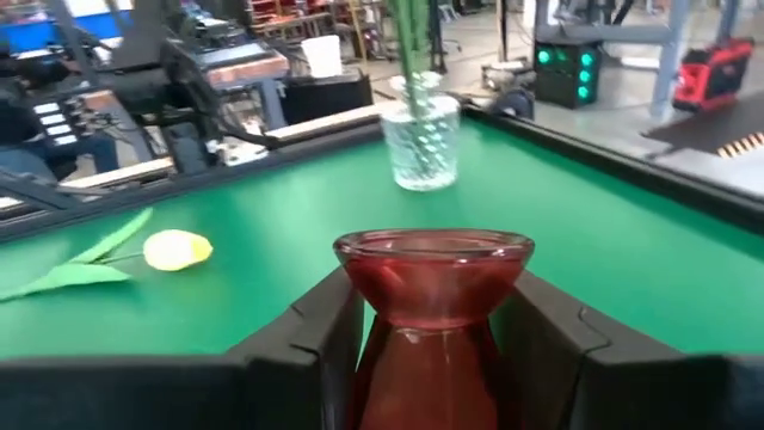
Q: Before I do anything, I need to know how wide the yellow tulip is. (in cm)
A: 3.2
